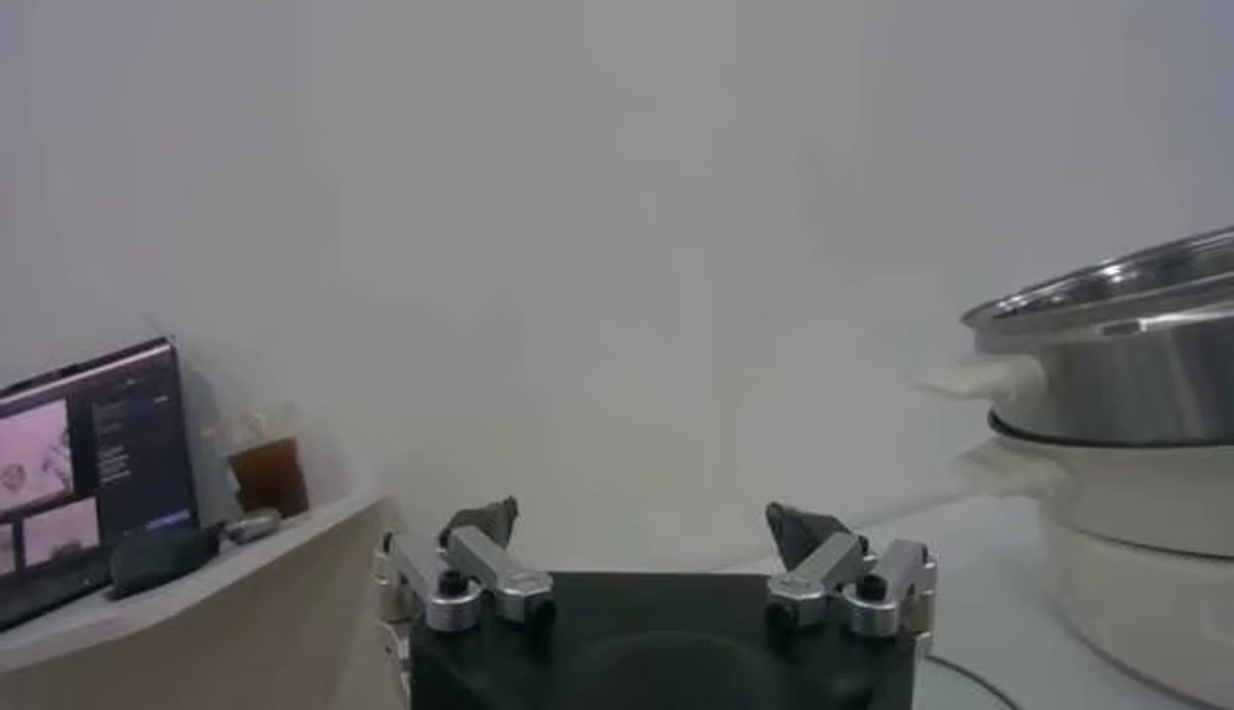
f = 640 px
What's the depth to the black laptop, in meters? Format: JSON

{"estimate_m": 0.772}

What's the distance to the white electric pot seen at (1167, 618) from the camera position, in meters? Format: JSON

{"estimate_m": 0.320}

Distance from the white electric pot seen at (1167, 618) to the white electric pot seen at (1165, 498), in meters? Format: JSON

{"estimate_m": 0.066}

